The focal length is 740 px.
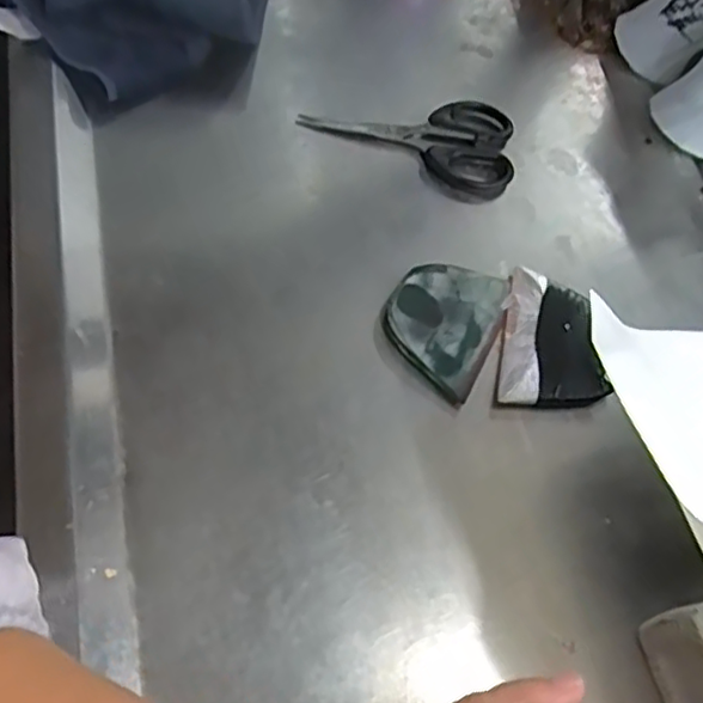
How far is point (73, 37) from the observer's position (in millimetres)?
436

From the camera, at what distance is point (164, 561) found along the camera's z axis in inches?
12.55

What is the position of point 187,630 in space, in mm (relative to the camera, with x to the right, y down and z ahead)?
(-68, 116, 307)

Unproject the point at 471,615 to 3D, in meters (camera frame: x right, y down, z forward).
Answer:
(0.053, 0.116, 0.324)

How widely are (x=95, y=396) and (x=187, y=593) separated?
10.1cm

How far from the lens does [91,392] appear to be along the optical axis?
1.134 feet

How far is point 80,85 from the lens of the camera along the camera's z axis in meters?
0.435

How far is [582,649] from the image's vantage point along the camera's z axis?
324 mm

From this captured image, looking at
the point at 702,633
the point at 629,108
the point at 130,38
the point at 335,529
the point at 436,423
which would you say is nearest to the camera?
the point at 702,633

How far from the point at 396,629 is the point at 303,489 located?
74mm

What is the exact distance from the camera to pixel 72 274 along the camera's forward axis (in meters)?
0.377

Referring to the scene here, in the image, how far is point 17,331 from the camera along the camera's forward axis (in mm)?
348

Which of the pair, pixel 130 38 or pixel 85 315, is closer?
pixel 85 315

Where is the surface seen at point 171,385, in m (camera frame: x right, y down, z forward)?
(-0.087, 0.016, 0.358)

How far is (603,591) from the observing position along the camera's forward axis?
34.0cm

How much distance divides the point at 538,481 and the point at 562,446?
22mm

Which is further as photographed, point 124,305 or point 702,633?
point 124,305

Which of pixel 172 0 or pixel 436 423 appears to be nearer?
pixel 436 423

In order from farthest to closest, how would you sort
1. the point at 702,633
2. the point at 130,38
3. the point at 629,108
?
1. the point at 629,108
2. the point at 130,38
3. the point at 702,633

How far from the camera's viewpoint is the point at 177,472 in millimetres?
339

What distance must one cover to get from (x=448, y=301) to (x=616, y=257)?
0.128 meters

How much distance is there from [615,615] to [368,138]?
30.7 centimetres

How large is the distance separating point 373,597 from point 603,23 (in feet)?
1.465
